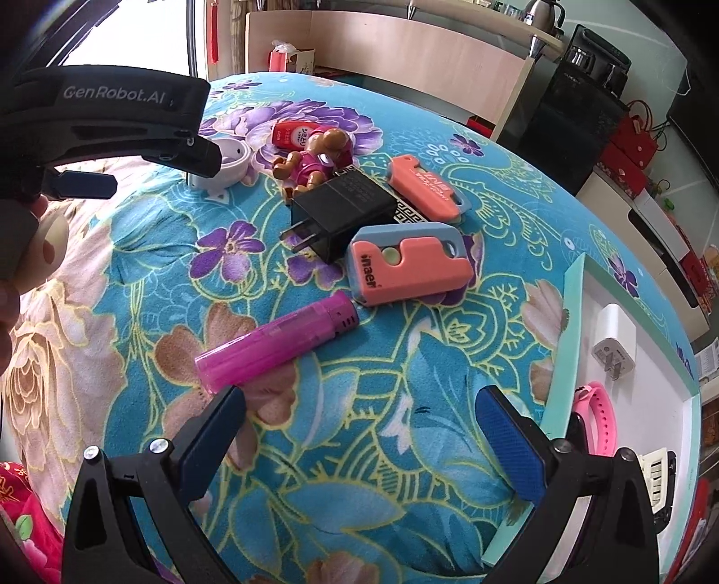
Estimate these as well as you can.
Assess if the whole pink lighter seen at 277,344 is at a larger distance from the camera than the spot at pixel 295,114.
nope
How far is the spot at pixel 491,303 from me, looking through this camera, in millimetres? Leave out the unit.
161
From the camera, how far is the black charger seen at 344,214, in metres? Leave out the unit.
0.14
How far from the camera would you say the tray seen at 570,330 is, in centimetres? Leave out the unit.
14
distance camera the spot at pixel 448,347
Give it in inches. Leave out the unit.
6
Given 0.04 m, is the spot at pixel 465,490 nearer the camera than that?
nope
